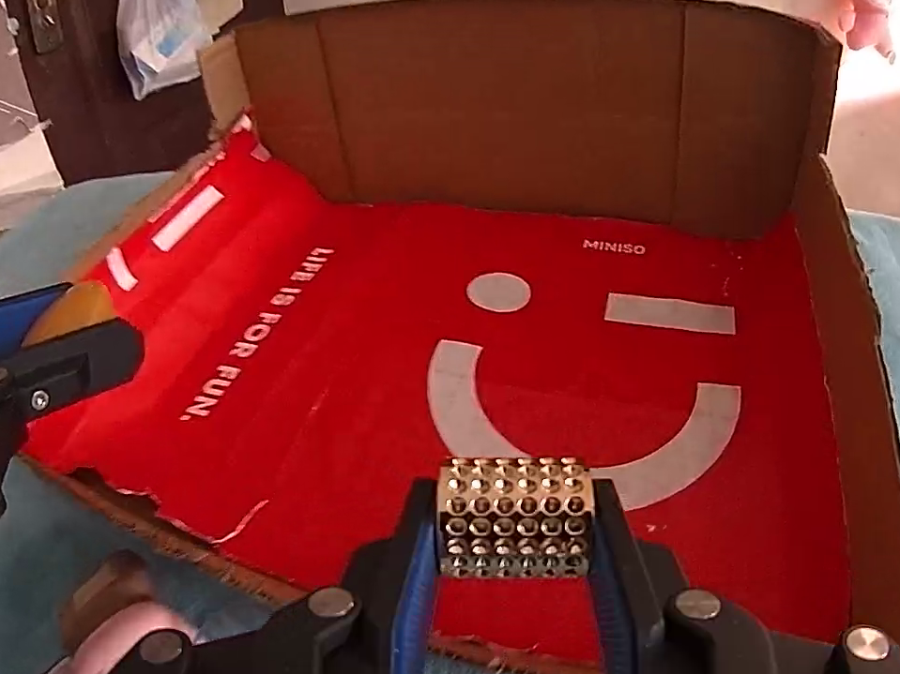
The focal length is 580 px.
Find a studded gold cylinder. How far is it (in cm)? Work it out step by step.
Location: (511, 518)
Edges: (436, 517), (594, 517)
Span in the image = 594 - 436 = 158 px
Real span ≈ 2.9 cm
Distance = focal length × real span / span in the image = 580 × 2.9 / 158 = 10.6 cm
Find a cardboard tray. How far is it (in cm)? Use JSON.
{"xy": [688, 116], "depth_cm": 27.8}
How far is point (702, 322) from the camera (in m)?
0.274
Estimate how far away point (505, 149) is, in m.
0.324
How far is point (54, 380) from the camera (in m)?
0.110
